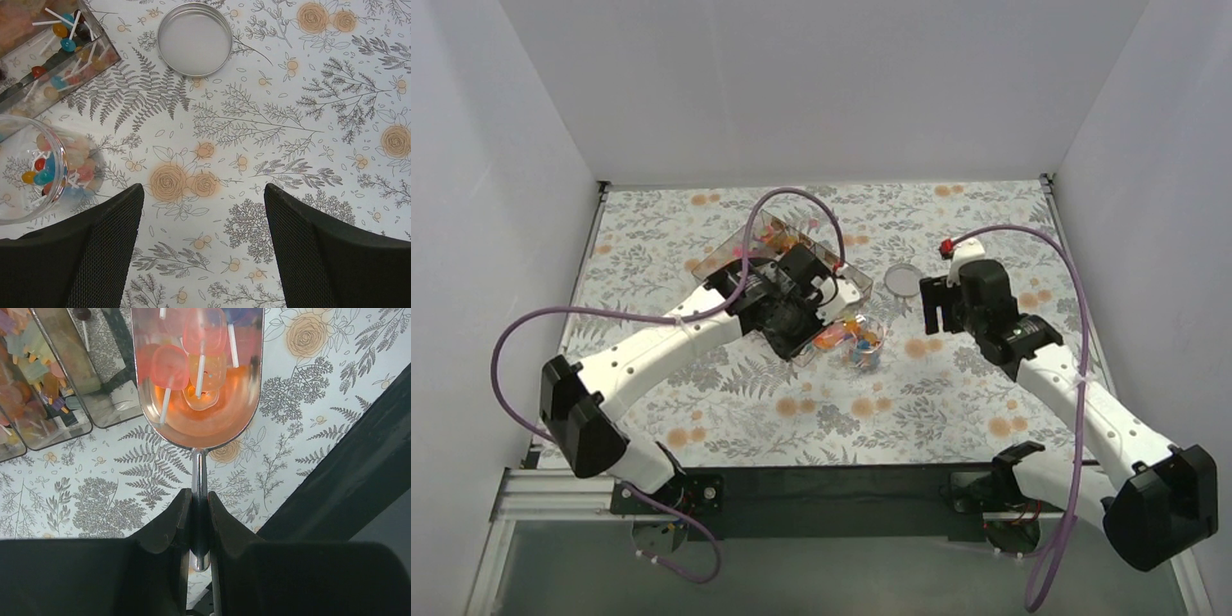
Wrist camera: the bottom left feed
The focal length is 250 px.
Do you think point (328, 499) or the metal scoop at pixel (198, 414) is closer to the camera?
The metal scoop at pixel (198, 414)

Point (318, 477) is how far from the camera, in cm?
Approx. 32.4 centimetres

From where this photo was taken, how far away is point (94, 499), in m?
Approx. 0.356 metres

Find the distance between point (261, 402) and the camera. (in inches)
Approx. 11.1 inches

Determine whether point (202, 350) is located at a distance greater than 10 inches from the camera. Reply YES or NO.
NO

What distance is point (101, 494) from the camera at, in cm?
Approx. 35.1 centimetres

